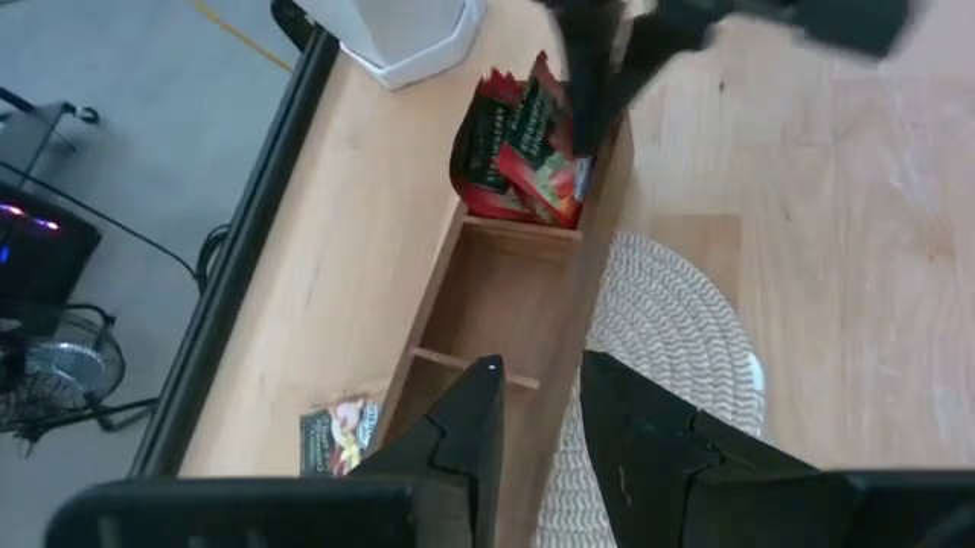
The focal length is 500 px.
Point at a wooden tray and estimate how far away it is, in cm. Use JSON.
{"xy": [509, 297], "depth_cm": 29.6}
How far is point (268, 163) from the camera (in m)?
0.408
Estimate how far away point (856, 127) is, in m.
0.270
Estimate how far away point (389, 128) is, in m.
0.398
